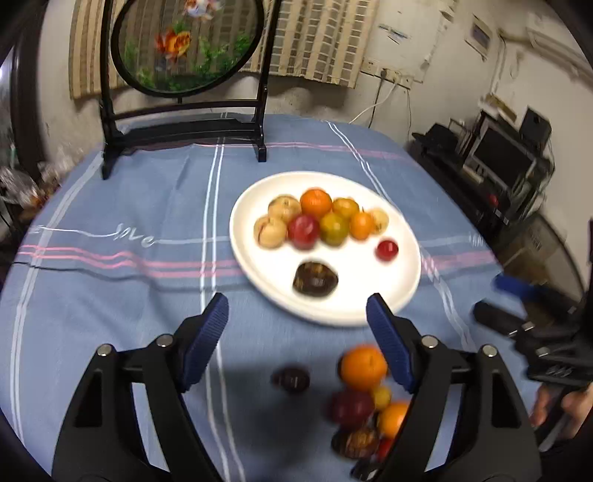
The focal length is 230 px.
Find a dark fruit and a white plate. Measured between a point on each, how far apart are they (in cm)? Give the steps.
Dark fruit: at (303, 228), depth ≈ 26.4 cm
White plate: at (363, 275), depth ≈ 27.8 cm
Offset in the image plane ≈ 9.7 cm
Depth offset = 27.8 − 26.4 = 1.4 cm
Total distance = √(offset in the image plane² + depth offset²) = √(9.7² + 1.4²) = 9.8 cm
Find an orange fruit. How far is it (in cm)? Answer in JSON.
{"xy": [363, 367], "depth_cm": 17.2}
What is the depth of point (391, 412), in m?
0.142
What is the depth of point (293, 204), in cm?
29.6
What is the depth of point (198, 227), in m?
0.287
